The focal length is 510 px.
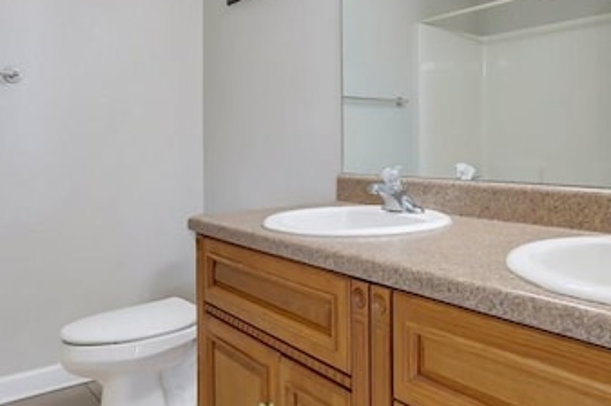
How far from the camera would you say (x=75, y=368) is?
179 cm

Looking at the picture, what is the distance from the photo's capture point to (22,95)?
2.22 m

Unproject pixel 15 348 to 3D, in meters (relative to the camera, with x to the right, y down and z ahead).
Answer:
(-1.11, 0.56, 2.31)

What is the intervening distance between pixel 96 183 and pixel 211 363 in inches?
50.4

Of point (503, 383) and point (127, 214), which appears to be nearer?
point (503, 383)

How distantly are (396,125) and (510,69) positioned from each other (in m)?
0.45

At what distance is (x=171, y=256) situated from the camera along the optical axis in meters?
2.62

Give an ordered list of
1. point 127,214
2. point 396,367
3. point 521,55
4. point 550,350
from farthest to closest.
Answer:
point 127,214 → point 521,55 → point 396,367 → point 550,350

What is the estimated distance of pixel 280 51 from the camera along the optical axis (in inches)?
79.8

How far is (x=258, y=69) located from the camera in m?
2.17

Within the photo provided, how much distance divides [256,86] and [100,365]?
1.15 meters

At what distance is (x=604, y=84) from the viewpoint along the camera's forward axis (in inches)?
41.3

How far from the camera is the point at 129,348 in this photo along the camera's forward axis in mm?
1766

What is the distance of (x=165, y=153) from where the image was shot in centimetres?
255

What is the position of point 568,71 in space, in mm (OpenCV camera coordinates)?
(628, -313, 1120)

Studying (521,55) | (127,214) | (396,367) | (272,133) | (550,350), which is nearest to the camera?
(550,350)

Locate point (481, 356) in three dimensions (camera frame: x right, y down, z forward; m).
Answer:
(0.24, 0.21, 0.69)

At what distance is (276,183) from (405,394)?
1376 millimetres

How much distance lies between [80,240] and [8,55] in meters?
0.79

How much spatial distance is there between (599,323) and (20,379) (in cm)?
235

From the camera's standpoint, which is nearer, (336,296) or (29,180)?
(336,296)

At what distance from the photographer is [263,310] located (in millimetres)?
1164

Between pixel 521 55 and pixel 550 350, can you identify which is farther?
pixel 521 55
